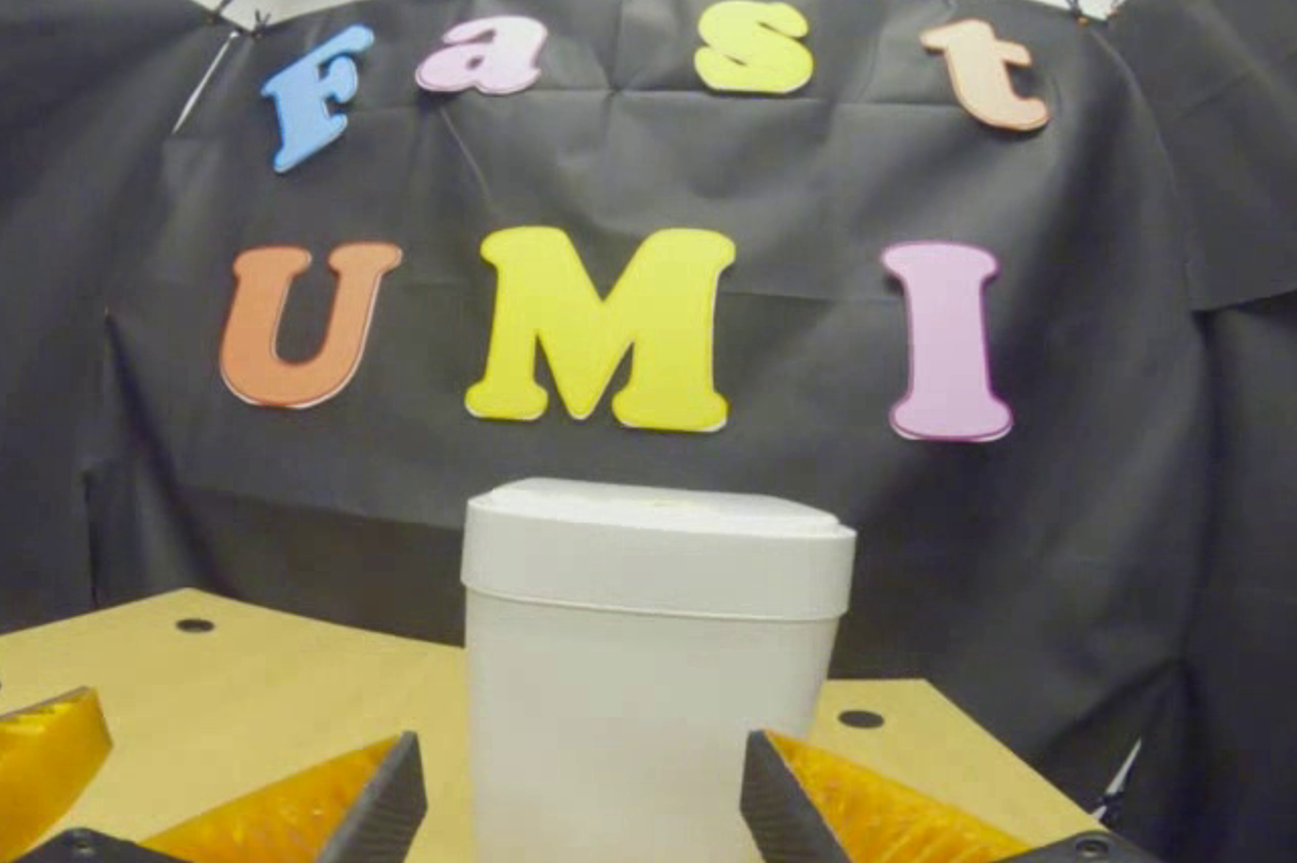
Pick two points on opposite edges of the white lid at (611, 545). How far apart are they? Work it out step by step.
Physical size ≈ 18.3 cm
Edge pixels: (464, 534), (850, 565)
Apparent size = √((850 − 464)² + (565 − 534)²) = 387 px
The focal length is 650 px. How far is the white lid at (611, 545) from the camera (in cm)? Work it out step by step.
Distance = focal length × physical size / apparent size = 650 × 18.3 / 387 = 30.7 cm
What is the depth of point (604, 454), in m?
0.841
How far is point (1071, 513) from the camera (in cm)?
71.1
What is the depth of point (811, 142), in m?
0.809
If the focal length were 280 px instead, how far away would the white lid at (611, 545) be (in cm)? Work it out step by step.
Distance = focal length × physical size / apparent size = 280 × 18.3 / 387 = 13.2 cm
